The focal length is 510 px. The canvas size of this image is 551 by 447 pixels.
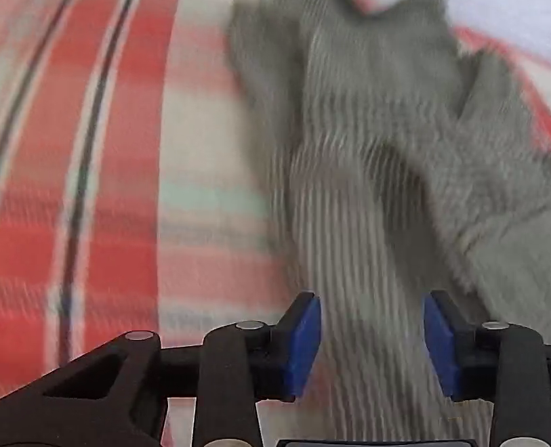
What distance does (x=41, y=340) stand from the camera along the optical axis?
191mm

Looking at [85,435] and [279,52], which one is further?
[279,52]

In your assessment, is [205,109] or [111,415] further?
[205,109]

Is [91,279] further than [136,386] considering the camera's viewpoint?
Yes

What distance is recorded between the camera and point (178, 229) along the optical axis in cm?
25.3

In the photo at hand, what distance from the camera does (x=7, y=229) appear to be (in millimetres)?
218

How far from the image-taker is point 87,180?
9.97 inches

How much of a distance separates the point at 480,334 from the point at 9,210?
0.714ft

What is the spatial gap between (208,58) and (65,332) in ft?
0.77

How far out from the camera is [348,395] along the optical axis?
0.16 metres

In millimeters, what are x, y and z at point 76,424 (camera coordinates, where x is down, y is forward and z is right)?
(32, 72, -33)

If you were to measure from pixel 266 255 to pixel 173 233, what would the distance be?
49mm

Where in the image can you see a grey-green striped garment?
(390, 102)

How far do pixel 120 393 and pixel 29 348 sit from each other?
13.2cm

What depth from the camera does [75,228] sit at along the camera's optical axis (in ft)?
0.76

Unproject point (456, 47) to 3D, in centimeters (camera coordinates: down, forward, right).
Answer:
(-17.5, 45.7, 17.6)

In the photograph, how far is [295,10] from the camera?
15.02 inches

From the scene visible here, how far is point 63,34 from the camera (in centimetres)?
32.4
